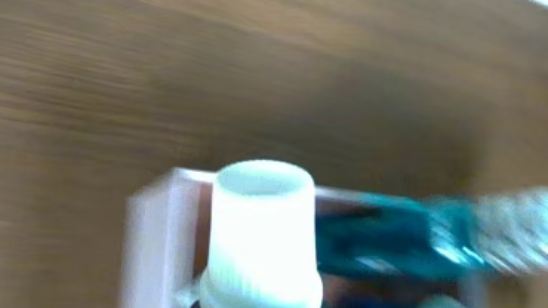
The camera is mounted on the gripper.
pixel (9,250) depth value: 260 mm
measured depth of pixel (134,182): 302 mm
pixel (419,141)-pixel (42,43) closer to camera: Pixel (42,43)
